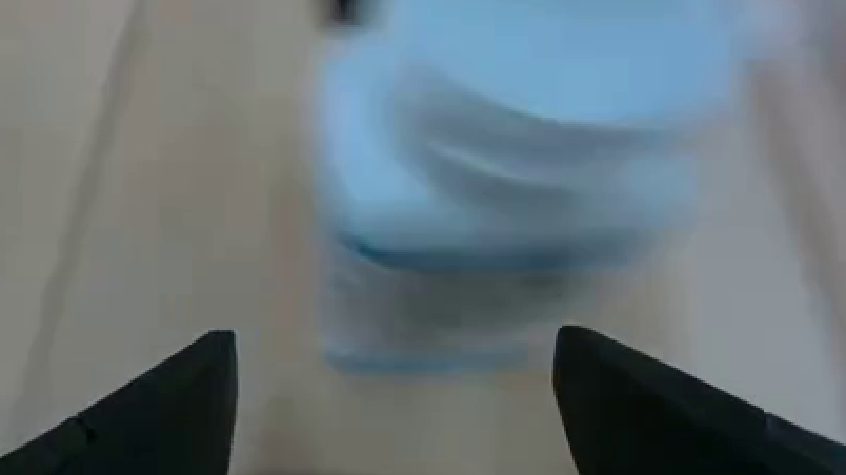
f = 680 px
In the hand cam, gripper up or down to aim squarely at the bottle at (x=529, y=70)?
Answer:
Up
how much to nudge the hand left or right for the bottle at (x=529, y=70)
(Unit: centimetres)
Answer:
1.1 cm to the right
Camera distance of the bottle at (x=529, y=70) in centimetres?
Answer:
7.4 cm
